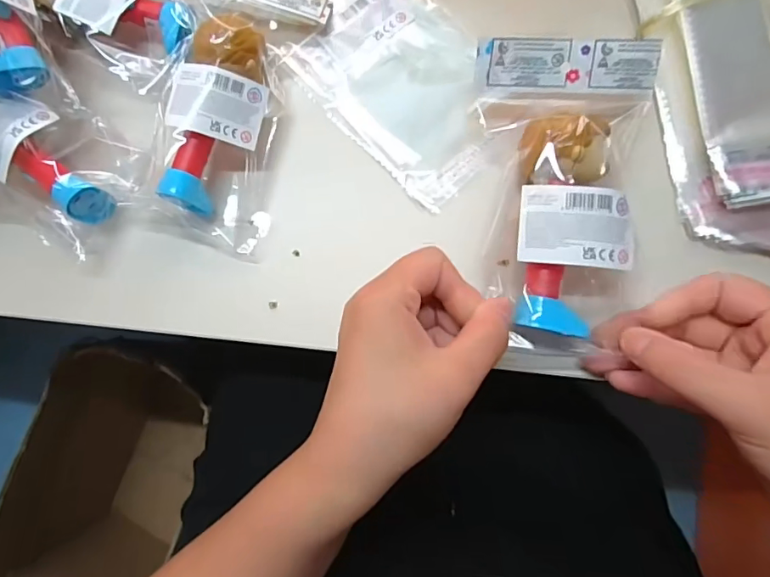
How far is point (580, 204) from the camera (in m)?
0.246
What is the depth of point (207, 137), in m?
0.276
